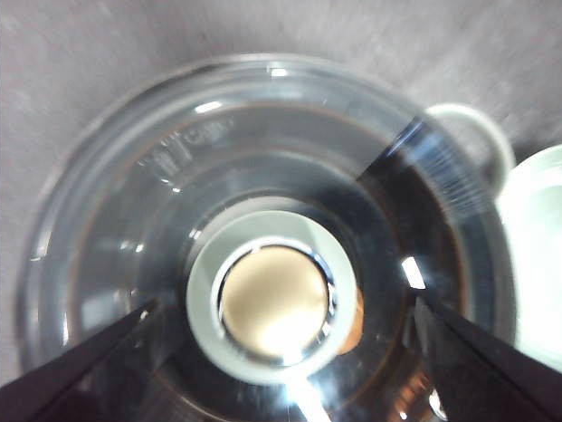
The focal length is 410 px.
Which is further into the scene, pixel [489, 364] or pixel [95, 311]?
pixel [95, 311]
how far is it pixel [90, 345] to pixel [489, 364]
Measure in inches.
3.5 inches
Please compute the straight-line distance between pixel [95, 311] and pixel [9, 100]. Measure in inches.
9.1 inches
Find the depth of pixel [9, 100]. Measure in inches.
14.0 inches
